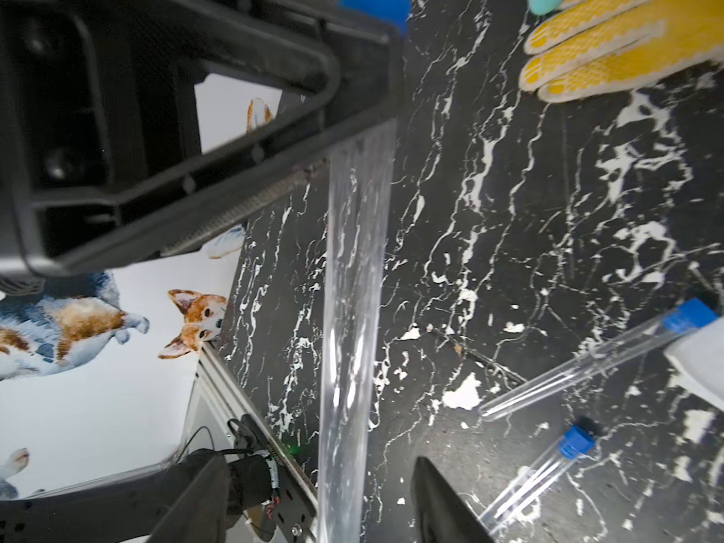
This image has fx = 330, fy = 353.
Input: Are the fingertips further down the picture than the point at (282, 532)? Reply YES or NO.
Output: NO.
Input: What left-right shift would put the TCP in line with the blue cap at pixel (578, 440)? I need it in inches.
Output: 7.2 to the right
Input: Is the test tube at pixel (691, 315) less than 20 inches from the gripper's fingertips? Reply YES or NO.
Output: YES.
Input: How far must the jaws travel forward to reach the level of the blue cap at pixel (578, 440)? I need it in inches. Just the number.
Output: 4.0
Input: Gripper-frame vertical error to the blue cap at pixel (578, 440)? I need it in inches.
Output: 4.2 down
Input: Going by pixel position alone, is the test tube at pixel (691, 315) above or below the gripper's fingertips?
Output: Above.
